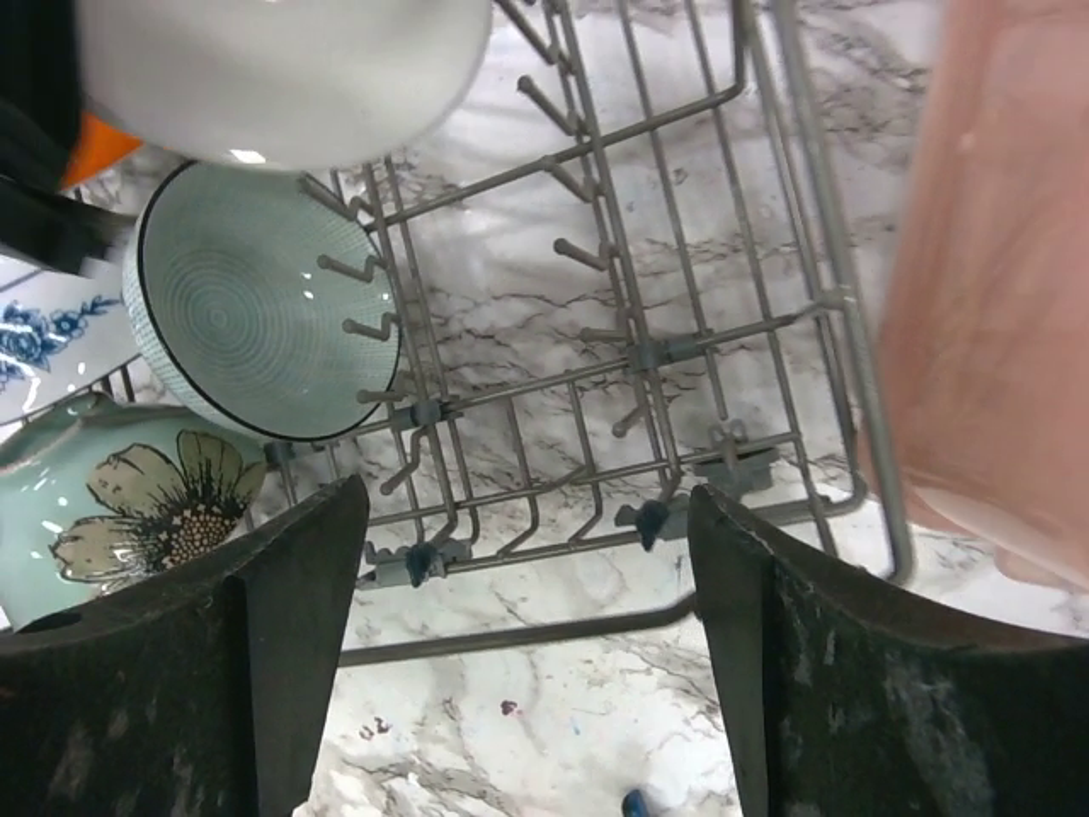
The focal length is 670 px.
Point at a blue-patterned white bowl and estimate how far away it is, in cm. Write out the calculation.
Location: (240, 302)
Endpoints: (125, 286), (397, 322)
Size in pixels = sqrt((397 - 125)**2 + (322 - 286)**2) = 274 px
Physical size ~ 11.1 cm
Depth = focal length * physical size / size in pixels = 670 * 11.1 / 274 = 27.1 cm
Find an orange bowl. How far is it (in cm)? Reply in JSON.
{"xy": [104, 145], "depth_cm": 26.9}
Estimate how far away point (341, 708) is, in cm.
37.9
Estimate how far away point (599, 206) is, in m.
0.310
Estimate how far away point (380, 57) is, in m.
0.174
